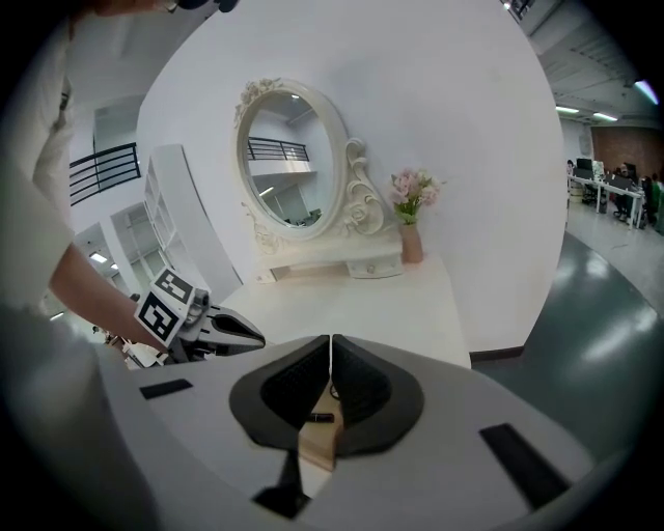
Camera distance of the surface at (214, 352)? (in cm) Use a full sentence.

Looking through the camera, the surface at (214, 352) is about 18.7 centimetres away.

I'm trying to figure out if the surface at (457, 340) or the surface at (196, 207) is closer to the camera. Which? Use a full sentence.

Looking at the surface at (457, 340) and the surface at (196, 207), the camera sits closer to the surface at (457, 340).

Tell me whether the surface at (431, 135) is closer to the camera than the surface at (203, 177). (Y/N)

Y

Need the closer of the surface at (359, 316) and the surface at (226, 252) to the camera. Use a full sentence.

The nearer to the camera, of the surface at (359, 316) and the surface at (226, 252), is the surface at (359, 316).

